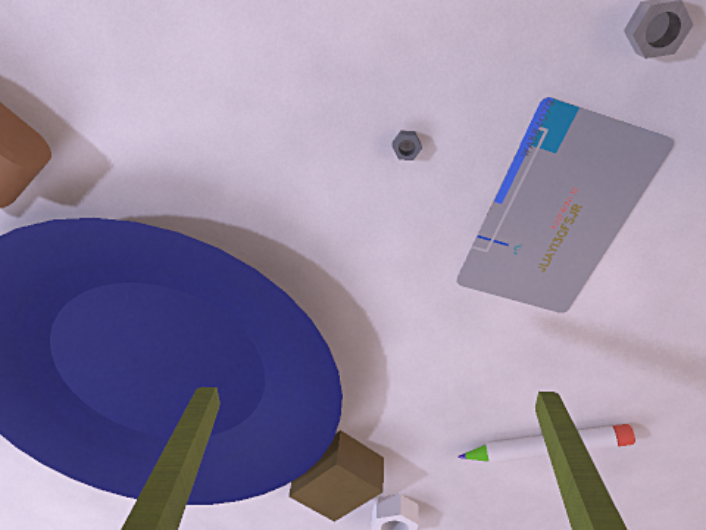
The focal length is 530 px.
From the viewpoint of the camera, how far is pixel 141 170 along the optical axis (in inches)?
8.37

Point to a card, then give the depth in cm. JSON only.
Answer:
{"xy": [561, 205], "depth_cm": 20.7}

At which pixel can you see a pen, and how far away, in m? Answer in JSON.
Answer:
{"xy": [537, 445], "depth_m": 0.274}

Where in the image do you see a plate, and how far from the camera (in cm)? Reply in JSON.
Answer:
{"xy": [133, 352], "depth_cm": 26.2}

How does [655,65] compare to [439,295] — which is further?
[439,295]

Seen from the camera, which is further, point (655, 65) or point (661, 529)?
point (661, 529)

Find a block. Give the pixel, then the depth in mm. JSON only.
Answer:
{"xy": [340, 479], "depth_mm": 278}

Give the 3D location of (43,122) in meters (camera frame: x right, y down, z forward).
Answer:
(-0.116, -0.053, 0.205)

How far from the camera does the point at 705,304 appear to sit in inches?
8.98

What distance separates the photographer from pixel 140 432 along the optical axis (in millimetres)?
294

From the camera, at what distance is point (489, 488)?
309 millimetres

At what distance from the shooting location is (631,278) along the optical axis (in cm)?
22.4

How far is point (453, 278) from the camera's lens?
9.07 inches

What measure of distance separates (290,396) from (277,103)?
0.14 m

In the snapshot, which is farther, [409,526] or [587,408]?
[409,526]

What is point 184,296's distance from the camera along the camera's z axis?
0.24m

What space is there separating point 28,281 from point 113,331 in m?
0.04

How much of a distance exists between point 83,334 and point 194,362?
2.09 inches

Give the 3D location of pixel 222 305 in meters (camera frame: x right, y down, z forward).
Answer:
(-0.058, 0.018, 0.239)

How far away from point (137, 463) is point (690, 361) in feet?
0.96

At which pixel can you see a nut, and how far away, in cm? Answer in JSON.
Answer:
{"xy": [409, 153], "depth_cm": 19.7}

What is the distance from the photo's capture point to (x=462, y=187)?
206 millimetres
